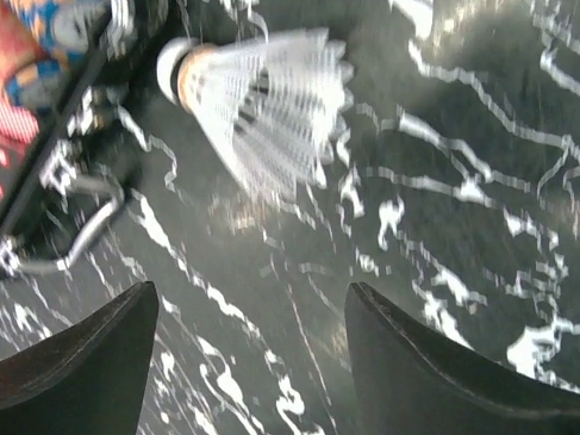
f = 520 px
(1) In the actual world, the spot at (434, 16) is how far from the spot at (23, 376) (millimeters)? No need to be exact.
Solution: 169 mm.
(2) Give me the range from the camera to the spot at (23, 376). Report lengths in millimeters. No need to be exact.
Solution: 78 mm.
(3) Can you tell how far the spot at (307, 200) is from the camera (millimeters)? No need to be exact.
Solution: 235 mm.
